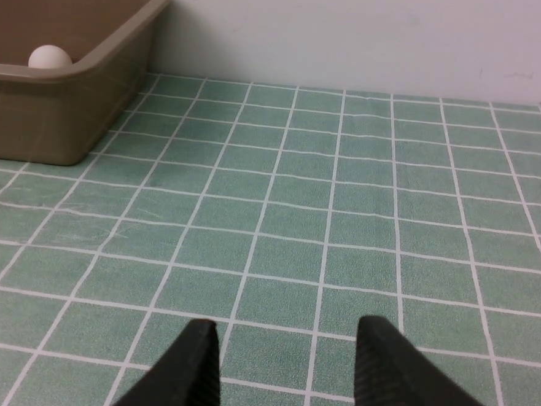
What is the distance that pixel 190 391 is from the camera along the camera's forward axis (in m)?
0.087

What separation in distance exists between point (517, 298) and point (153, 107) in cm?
35.8

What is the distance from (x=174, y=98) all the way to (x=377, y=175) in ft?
0.729

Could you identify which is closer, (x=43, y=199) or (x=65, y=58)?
(x=43, y=199)

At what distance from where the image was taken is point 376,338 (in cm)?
10.1

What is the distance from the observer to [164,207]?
0.402 m

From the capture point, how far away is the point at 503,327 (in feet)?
1.048

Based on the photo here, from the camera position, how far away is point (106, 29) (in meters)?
0.552

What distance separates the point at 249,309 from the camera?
32.4 centimetres

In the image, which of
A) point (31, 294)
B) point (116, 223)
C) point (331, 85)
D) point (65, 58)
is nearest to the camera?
point (31, 294)

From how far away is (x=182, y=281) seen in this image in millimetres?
341

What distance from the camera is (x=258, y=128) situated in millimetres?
505

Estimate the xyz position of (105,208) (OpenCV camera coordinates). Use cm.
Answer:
(-11.8, 0.4, 39.9)

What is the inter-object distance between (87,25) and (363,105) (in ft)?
0.926

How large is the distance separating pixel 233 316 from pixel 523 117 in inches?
14.76

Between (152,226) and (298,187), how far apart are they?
117mm

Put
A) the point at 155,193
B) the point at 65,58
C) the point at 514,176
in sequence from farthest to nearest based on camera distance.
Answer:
the point at 65,58
the point at 514,176
the point at 155,193

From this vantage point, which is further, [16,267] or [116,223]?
[116,223]

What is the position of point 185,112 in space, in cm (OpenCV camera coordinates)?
(-8.0, -8.6, 52.8)

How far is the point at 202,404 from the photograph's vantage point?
0.315 feet

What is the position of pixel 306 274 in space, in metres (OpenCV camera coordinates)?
(0.023, 0.045, 0.350)

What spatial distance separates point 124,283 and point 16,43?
35.8 cm

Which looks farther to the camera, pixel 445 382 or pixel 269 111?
pixel 269 111
